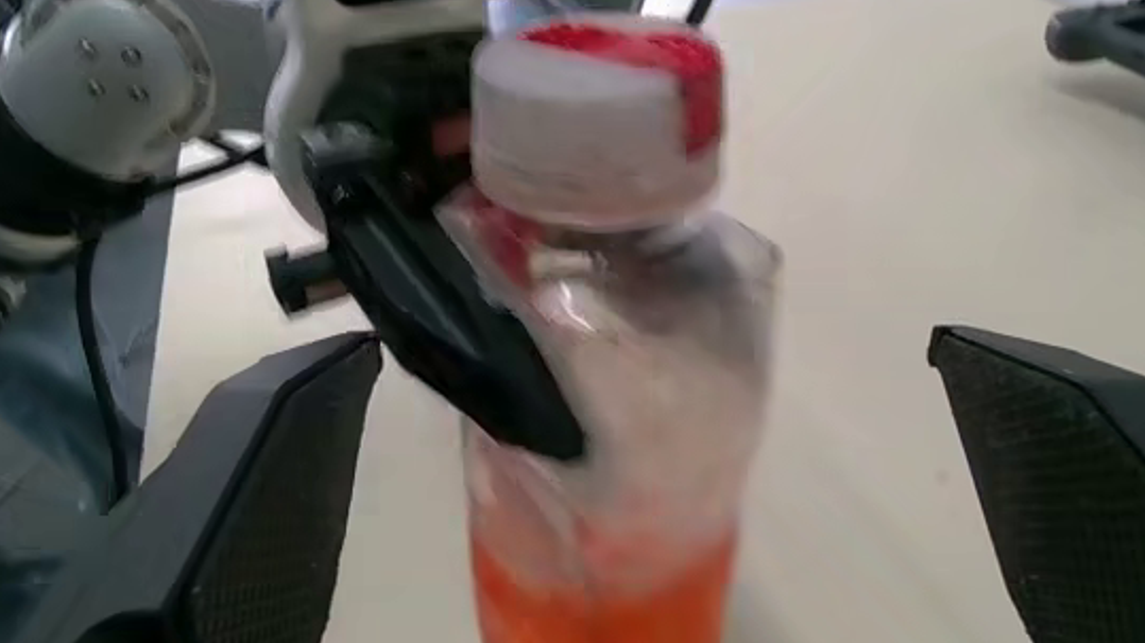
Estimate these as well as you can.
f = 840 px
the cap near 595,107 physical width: 4.0 centimeters
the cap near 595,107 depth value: 12.0 centimeters
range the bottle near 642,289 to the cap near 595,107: 3.2 centimeters
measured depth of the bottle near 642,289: 13.5 centimeters
